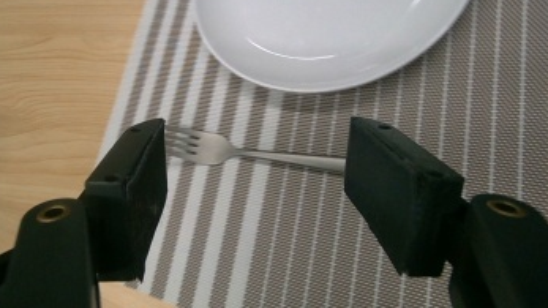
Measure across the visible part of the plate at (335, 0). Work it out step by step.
Real span ≈ 18.4 cm
Opposite edges: (196, 11), (461, 11)
Span in pixels = 461 − 196 = 265 px
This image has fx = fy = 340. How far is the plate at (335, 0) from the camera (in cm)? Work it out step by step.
Depth = focal length × real span / span in pixels = 340 × 18.4 / 265 = 23.6 cm
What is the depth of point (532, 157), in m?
0.189
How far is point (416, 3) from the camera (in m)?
0.232
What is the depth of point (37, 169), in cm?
31.6
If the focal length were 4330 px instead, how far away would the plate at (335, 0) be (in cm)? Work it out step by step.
Depth = focal length × real span / span in pixels = 4330 × 18.4 / 265 = 300.6 cm
